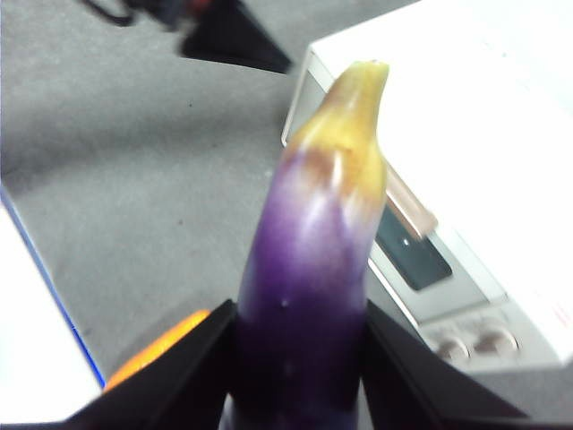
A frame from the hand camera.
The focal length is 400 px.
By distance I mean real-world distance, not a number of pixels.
* **spatial distance the spot at [445, 312] to the spot at [214, 102]:** 412 mm
* **depth of the spot at [214, 102]:** 583 mm
* **distance between the spot at [417, 45] and the spot at [462, 227]:** 198 mm
